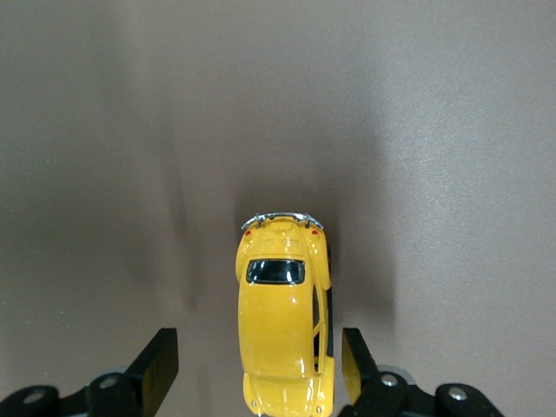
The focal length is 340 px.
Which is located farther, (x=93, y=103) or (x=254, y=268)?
(x=93, y=103)

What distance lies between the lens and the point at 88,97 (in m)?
0.184

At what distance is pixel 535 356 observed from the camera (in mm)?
161

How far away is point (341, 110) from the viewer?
0.527 ft

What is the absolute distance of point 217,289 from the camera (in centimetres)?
18.8

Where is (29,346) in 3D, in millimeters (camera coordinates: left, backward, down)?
(165, -219, 88)

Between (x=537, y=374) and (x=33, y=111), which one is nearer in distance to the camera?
(x=537, y=374)

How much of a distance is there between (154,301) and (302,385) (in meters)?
0.098

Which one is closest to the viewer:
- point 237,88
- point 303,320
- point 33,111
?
point 303,320

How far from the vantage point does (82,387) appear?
216 millimetres

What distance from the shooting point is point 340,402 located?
0.611 feet

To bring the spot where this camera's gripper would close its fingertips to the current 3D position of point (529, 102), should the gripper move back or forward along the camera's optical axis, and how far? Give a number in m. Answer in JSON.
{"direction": "back", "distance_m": 0.019}

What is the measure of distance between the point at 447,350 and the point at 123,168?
0.197m

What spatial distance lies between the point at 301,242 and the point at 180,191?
0.075 meters

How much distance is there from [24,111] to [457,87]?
232mm

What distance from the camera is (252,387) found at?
16.6cm

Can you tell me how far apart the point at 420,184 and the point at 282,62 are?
88mm

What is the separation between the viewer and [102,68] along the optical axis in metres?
0.180

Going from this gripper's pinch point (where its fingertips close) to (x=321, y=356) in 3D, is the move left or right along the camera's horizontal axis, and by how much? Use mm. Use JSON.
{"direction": "right", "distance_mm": 30}

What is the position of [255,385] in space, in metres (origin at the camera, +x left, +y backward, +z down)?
(0.012, -0.162, 0.084)

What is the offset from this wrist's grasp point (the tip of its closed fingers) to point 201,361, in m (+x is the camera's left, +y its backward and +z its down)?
(0.036, -0.032, 0.026)

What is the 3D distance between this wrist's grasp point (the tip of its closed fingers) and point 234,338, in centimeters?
3.2

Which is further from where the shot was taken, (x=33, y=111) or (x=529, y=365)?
(x=33, y=111)

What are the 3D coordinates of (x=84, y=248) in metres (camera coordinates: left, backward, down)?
(0.117, -0.200, 0.022)

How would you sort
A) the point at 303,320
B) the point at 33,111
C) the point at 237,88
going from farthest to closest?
the point at 33,111 > the point at 237,88 > the point at 303,320

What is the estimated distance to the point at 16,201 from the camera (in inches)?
8.04

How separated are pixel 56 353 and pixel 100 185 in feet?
0.384
